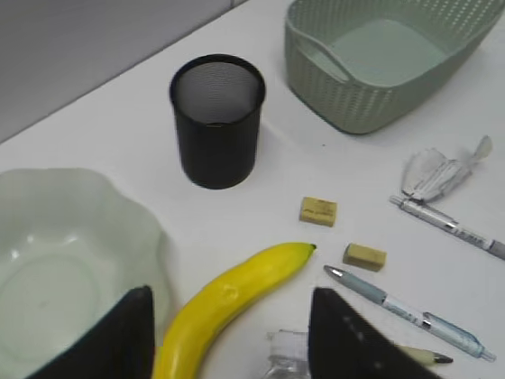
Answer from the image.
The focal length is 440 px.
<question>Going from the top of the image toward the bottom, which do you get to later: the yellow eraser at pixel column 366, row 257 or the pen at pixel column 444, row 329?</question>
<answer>the pen</answer>
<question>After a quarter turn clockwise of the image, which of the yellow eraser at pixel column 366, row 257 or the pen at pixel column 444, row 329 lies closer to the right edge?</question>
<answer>the yellow eraser</answer>
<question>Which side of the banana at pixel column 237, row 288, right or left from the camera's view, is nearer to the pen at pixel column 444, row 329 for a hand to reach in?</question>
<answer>right</answer>
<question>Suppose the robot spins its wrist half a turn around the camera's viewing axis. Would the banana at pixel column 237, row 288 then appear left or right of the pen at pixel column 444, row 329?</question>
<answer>right</answer>
